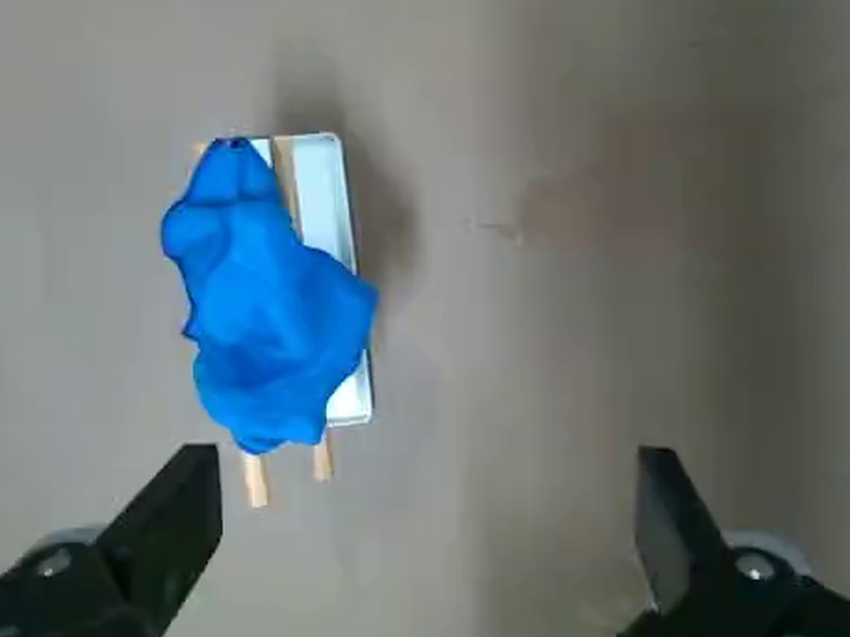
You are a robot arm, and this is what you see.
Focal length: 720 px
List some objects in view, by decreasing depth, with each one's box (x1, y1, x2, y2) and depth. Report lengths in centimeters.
white rectangular tray: [251, 132, 373, 427], 57.2 cm
wooden stick: [312, 431, 334, 483], 51.0 cm
wooden stick: [241, 451, 271, 509], 49.0 cm
wooden stick: [269, 137, 301, 234], 47.2 cm
blue cloth: [161, 139, 377, 453], 43.6 cm

